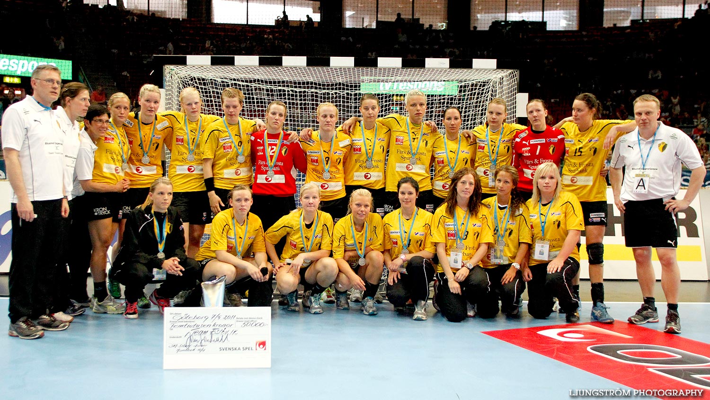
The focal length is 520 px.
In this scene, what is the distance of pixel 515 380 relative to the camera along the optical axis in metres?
2.83

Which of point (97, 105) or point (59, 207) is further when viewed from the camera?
point (97, 105)

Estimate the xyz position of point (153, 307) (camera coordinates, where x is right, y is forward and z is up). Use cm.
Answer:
(-189, 484, -101)

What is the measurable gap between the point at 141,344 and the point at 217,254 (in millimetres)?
1128

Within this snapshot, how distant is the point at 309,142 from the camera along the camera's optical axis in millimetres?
5168

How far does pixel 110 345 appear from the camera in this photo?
3484 mm

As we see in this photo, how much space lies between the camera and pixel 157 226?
4.47 meters

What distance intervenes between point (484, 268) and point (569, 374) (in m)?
1.87

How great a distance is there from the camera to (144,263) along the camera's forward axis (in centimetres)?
438

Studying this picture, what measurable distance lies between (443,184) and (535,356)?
2.28 metres

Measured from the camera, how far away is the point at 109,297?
461 cm

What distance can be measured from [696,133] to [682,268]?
7624 millimetres

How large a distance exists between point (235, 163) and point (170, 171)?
67cm

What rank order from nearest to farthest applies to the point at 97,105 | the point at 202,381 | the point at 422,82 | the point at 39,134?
the point at 202,381 < the point at 39,134 < the point at 97,105 < the point at 422,82

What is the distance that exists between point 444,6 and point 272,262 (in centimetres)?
1744

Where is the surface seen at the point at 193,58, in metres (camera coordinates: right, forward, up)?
(-1.82, 5.80, 1.59)

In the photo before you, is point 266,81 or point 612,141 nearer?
point 612,141

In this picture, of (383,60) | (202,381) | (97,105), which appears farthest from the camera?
(383,60)

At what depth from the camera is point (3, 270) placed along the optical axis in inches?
252

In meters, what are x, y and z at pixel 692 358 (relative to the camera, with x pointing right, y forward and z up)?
(2.14, 3.28, -1.01)

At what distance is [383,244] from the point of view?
4809mm

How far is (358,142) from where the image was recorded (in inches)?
206
